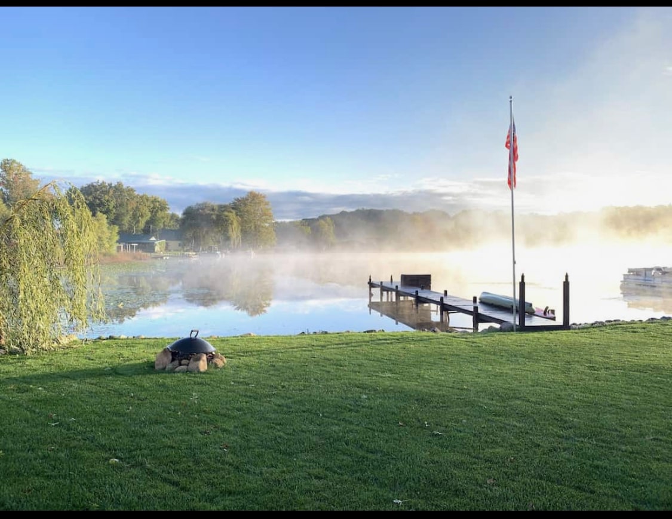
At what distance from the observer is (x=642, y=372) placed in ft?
25.0

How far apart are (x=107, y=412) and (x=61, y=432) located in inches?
27.7

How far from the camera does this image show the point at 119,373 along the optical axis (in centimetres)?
782

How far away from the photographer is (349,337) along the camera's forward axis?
1202 centimetres

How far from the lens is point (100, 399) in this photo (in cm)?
629

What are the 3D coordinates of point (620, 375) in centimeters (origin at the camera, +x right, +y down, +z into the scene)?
(445, 182, 746)

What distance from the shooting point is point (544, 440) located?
15.9 ft

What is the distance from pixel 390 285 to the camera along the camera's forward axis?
29516 mm

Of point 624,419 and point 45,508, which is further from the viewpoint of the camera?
point 624,419

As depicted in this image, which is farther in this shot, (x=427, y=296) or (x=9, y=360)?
(x=427, y=296)

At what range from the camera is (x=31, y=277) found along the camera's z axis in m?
9.33

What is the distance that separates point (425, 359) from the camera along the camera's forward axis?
9023 mm

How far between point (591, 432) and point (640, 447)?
1.61 ft

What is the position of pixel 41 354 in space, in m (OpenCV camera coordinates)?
(-5.83, 1.88, 9.45)

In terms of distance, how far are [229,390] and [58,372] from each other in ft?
10.7

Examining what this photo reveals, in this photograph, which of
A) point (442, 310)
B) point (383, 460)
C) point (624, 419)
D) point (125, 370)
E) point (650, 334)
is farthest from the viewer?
point (442, 310)

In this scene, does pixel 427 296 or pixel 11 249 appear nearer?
pixel 11 249

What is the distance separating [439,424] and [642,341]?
7.90 meters

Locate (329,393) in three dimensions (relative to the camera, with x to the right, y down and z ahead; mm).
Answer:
(-90, 1843, 6551)

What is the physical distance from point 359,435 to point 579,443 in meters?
2.19

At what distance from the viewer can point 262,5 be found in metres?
4.62

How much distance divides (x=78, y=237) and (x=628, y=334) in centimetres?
1297

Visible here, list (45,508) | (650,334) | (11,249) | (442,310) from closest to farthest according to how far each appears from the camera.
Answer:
(45,508) < (11,249) < (650,334) < (442,310)
